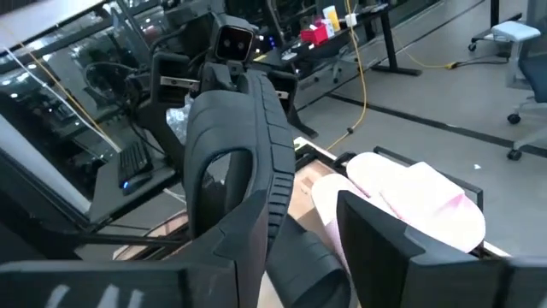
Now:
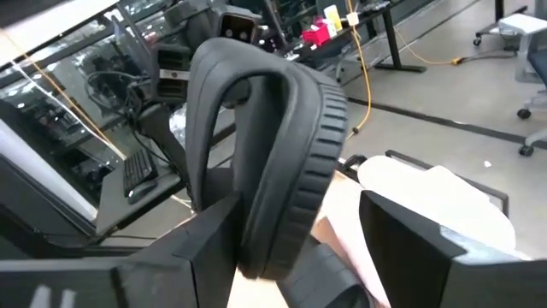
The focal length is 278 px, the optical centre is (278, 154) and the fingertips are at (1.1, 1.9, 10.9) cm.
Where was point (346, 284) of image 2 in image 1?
[329, 268]
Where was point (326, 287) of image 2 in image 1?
[310, 270]
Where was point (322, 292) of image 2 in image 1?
[307, 274]
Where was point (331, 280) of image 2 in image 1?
[315, 264]
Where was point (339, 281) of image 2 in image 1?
[323, 266]
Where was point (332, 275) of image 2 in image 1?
[316, 259]
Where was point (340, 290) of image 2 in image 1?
[324, 273]
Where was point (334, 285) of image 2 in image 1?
[318, 269]
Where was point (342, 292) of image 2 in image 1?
[326, 275]
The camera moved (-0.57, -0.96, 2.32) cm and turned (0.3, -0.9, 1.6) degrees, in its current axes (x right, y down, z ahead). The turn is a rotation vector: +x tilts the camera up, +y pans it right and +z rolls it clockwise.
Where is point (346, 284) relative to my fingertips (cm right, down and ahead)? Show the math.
Match in image 1: (329, 268)
Lens distortion: small, but the point shifts too little to triangulate reliably
Estimated depth ~ 32.8 cm
Right of the camera = (x - centre x) * depth / focal length = (346 - 278) * 32.8 / 278 = 8.0 cm
Down from the camera = (y - centre y) * depth / focal length = (284 - 154) * 32.8 / 278 = 15.3 cm
Offset = (right, down, depth) - fingertips = (8.0, 15.3, 32.8) - (1.1, 1.9, 10.9) = (6.9, 13.4, 21.9) cm
Would closing now pinch that exact spot? no
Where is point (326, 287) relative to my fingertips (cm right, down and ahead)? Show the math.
Match in image 1: (310, 270)
Lens distortion: small
With the camera's turn undone = (310, 270) rotated by (-0.3, 0.9, -1.6) degrees = (318, 271)
Parallax in y = 271 - 287 = -16 px
Pixels from centre = 271 - 154 = 117 px
Depth = (focal length * move down - pixels from centre * move ahead) / parallax = (278 * (-0.96) - 117 * 2.32) / (-16) = (-266.88 - 271.44) / (-16) = -538.32 / (-16) = 33.6 cm
Right of the camera = (x - centre x) * depth / focal length = (326 - 278) * 33.6 / 278 = 5.8 cm
Down from the camera = (y - centre y) * depth / focal length = (287 - 154) * 33.6 / 278 = 16.1 cm
Offset = (right, down, depth) - fingertips = (5.8, 16.1, 33.6) - (1.1, 1.9, 10.9) = (4.7, 14.2, 22.7) cm
Would closing now pinch that exact spot? no
